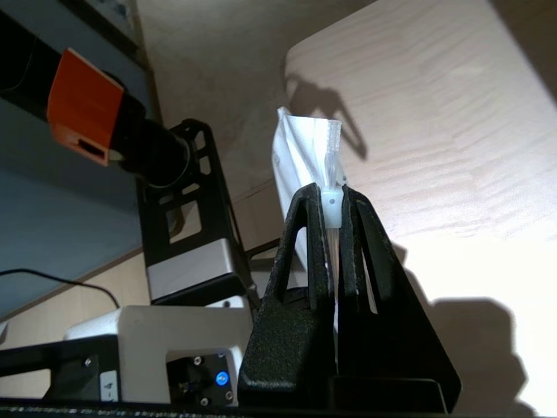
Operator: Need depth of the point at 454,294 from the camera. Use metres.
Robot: Depth: 0.268 m.
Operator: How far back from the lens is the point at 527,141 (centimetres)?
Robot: That's 27.9 cm.
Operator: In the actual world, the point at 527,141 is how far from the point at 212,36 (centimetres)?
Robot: 177.8 cm or so.
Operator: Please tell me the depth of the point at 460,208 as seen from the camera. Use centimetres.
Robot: About 28.6 cm.
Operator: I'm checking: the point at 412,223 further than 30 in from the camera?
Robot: no
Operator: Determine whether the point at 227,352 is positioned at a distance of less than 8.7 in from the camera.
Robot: no
